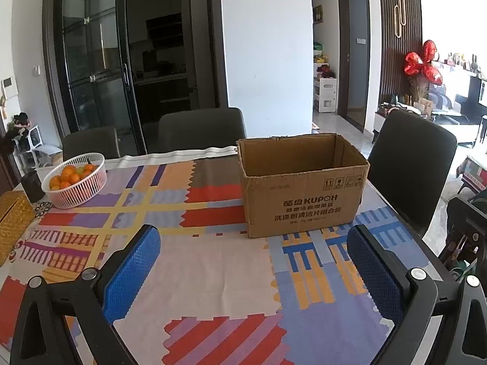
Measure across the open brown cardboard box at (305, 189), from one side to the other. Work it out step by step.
True size ~ 20.4 cm
Edge pixels: (300, 135), (310, 230)
Size in pixels = sqrt((310 - 300)**2 + (230 - 135)**2) = 96 px
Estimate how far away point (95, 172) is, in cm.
56.1
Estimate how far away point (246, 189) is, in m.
0.36
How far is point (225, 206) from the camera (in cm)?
52.8
